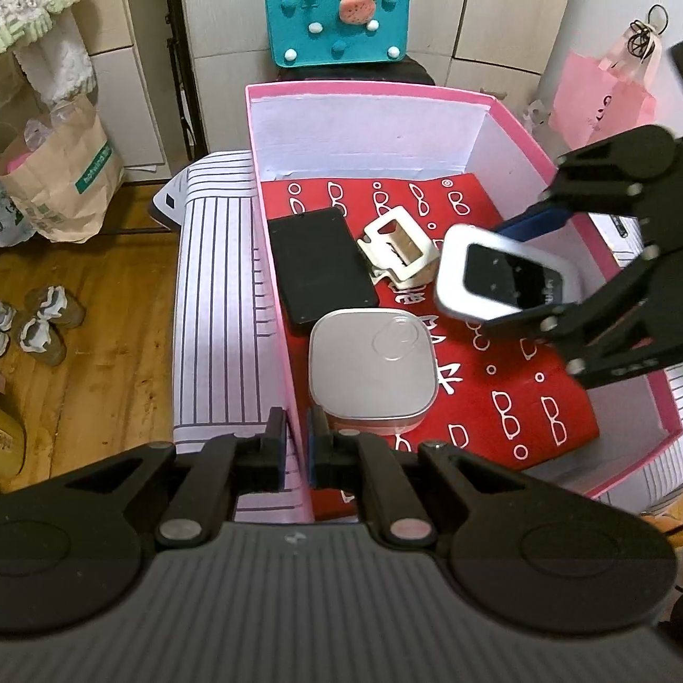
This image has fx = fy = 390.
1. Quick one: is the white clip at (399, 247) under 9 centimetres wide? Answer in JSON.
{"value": true}
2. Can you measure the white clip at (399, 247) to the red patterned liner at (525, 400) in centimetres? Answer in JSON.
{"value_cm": 13.8}
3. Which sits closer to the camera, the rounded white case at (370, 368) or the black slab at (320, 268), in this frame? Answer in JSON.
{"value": "rounded white case"}
